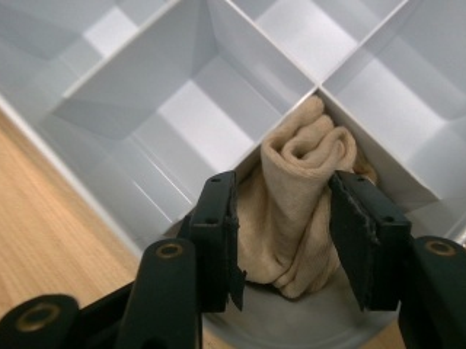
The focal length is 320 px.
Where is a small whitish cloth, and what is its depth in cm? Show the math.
Pixel: (289, 258)
Opposite edges: (263, 283), (334, 127)
Size in pixels = sqrt((334 - 263)^2 + (283 - 127)^2) = 171 px
Actual size: about 6.1 cm
Depth = focal length * actual size / size in pixels = 320 * 6.1 / 171 = 11.4 cm
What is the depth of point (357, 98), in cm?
17.1
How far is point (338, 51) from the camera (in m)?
0.17
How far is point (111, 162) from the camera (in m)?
0.14
